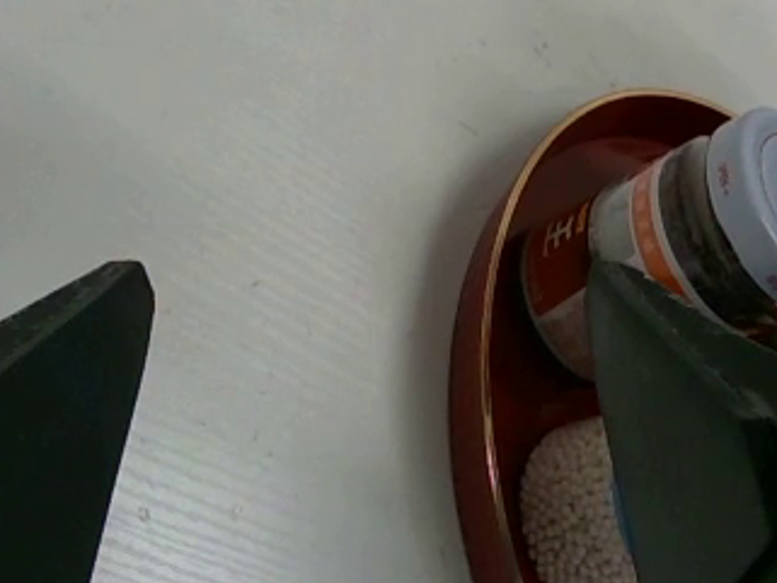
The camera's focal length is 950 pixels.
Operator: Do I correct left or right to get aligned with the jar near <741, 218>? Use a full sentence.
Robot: Relative to my fingers, the jar near <741, 218> is on my right.
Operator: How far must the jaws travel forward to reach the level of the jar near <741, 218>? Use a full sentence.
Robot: In the pointing direction, the distance still to close between the jaws and the jar near <741, 218> is 7.0 cm.
